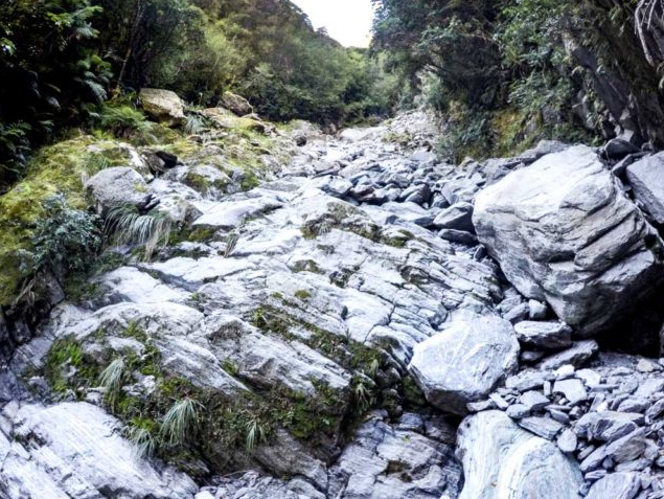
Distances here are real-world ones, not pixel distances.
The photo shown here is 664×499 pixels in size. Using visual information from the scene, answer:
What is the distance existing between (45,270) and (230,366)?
314cm

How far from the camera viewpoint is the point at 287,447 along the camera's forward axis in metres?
4.48

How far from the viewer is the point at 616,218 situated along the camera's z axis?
5.28 m

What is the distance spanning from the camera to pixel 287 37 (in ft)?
67.4

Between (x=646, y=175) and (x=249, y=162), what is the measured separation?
26.0 ft

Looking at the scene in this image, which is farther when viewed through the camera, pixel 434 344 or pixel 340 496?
pixel 434 344

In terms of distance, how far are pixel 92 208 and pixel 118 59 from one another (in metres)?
6.81

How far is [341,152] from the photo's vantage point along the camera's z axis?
52.2ft

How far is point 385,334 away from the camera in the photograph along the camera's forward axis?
17.4 ft

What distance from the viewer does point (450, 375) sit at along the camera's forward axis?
4.72 meters

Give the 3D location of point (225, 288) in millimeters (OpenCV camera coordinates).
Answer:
(-1293, 468, 5902)

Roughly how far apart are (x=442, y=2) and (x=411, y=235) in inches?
315

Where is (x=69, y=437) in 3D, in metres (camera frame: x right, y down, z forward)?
(-2.39, 1.72, 4.52)

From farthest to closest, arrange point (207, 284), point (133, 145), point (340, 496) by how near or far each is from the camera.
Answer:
point (133, 145)
point (207, 284)
point (340, 496)

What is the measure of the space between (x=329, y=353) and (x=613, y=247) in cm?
328

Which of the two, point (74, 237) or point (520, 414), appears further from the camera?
point (74, 237)

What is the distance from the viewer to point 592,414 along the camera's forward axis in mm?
3996

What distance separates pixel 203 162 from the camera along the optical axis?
389 inches

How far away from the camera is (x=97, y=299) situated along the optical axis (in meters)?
6.33

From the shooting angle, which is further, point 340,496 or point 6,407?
point 6,407

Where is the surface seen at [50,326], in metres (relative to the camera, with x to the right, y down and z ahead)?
(-3.40, 0.93, 5.97)

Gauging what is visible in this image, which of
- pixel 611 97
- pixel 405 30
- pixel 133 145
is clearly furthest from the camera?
pixel 405 30

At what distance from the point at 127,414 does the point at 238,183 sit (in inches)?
224
